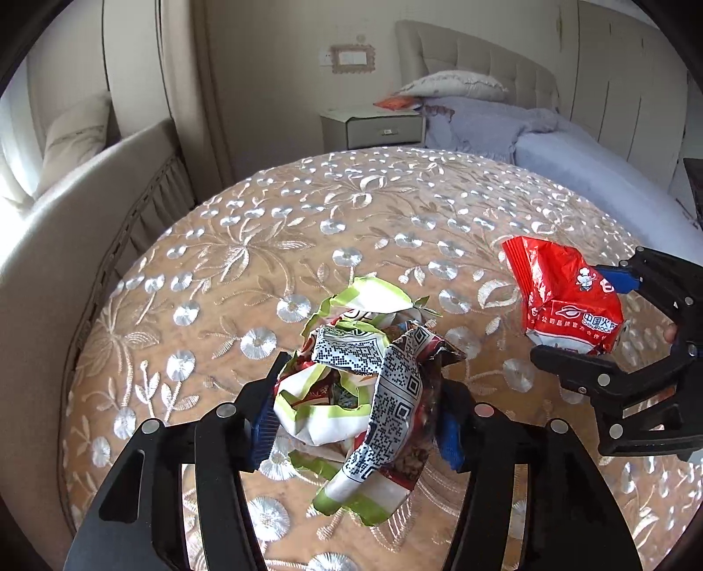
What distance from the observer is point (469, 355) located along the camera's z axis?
148 mm

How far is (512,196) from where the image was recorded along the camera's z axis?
291 mm

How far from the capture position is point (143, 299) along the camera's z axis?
0.609 ft

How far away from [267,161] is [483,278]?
1.464 metres

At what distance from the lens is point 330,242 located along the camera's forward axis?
223mm

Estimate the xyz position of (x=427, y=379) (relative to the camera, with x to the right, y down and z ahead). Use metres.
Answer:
(0.022, 0.026, 0.077)

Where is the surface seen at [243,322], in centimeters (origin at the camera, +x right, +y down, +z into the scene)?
(-7.3, 1.9, 16.9)

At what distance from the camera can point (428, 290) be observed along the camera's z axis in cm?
18.4

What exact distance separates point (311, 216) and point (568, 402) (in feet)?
0.854

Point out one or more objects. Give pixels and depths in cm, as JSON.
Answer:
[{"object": "round table", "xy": [219, 263], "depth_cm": 21.1}, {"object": "bedside cabinet", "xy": [374, 128], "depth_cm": 111.3}, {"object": "bed", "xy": [548, 145], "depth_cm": 71.1}, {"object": "red bag", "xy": [567, 299], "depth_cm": 9.7}]

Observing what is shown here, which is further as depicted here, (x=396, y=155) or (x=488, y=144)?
(x=488, y=144)

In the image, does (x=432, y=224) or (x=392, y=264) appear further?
(x=432, y=224)

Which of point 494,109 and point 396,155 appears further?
point 494,109

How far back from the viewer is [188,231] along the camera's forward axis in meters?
0.252

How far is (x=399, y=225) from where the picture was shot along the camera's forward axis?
23.9 cm

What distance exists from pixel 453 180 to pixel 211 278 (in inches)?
11.82

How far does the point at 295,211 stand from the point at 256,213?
45mm

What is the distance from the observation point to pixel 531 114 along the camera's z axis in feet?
3.371
